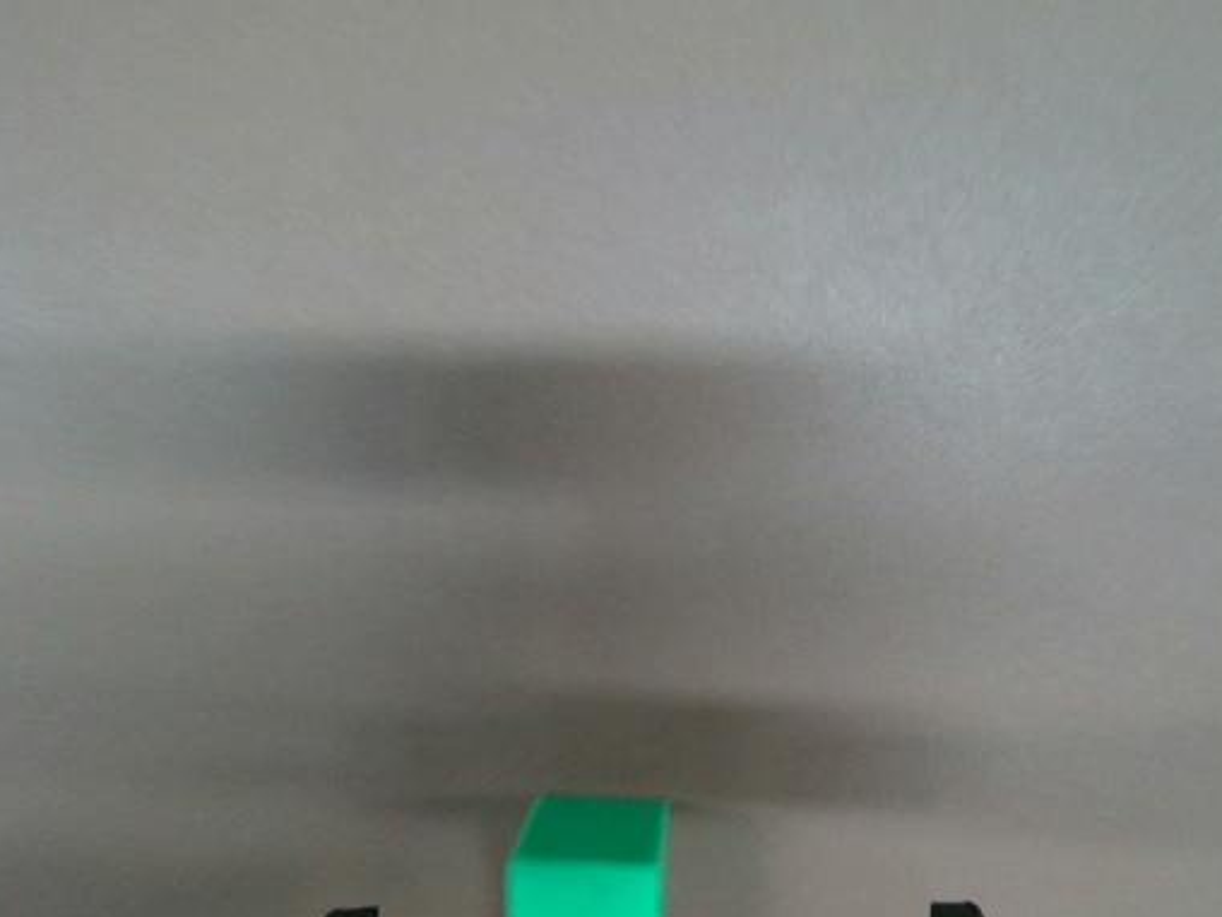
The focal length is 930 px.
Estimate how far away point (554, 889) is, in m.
0.212
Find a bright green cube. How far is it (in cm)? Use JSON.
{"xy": [592, 855], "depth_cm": 21.4}
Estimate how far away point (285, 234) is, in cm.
20.5
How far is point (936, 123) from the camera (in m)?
0.197
